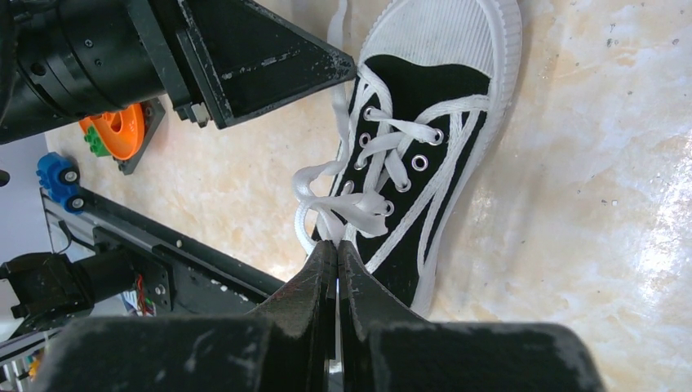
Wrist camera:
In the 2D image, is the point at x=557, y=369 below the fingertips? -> yes
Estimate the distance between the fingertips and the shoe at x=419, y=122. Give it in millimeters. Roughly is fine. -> 81
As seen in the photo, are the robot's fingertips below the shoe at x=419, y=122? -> yes
